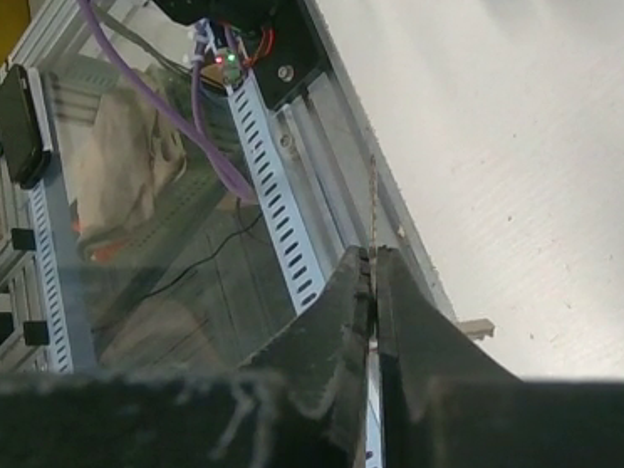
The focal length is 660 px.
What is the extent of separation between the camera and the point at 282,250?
53.0cm

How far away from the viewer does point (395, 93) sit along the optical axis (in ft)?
1.503

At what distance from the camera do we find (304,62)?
0.515m

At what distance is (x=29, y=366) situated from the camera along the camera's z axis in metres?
0.808

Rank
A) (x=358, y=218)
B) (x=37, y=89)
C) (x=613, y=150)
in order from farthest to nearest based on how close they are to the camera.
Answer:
(x=37, y=89), (x=358, y=218), (x=613, y=150)

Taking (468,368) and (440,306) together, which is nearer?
(468,368)

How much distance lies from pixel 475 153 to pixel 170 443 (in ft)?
1.293

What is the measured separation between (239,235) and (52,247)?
0.988 feet

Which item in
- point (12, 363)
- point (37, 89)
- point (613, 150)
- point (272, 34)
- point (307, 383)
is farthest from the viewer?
point (37, 89)

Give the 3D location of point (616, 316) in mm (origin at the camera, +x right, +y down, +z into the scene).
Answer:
(163, 44, 338)

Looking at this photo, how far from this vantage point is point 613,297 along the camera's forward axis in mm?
340

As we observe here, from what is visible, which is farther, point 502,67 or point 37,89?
point 37,89

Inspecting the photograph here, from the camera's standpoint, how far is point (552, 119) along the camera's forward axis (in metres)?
0.372

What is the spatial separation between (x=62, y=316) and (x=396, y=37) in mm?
519

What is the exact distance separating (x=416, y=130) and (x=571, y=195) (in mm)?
122

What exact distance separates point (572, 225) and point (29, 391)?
36.1 centimetres

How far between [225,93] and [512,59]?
302mm

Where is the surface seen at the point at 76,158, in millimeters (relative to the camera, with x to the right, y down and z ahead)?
(-309, -102, 892)

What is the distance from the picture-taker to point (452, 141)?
1.378 ft

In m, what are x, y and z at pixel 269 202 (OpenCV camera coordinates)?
(-0.034, -0.027, 0.546)

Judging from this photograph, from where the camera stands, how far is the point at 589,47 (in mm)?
357

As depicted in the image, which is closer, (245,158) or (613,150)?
(613,150)

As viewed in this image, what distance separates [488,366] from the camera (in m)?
0.083
